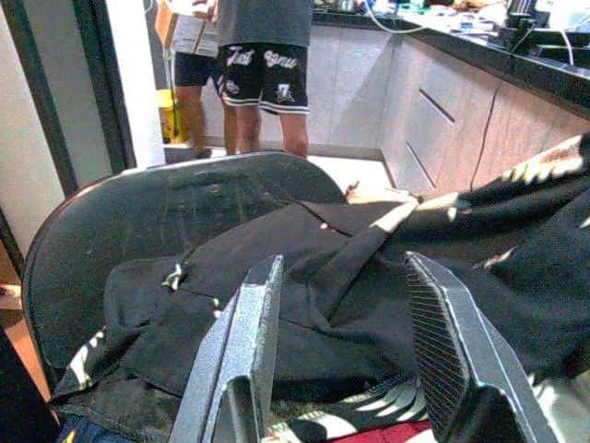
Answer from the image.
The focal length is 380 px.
Judging from the image, how far is pixel <475, 17> from pixel <154, 133>, in meters? Round it.
1.16
Judging from the image, how far is pixel <18, 40> from pixel <354, 312>, in meters? Round it.
0.74
Judging from the image, how far is pixel <419, 300> from pixel <471, 396>, in meters? Round it.
0.03
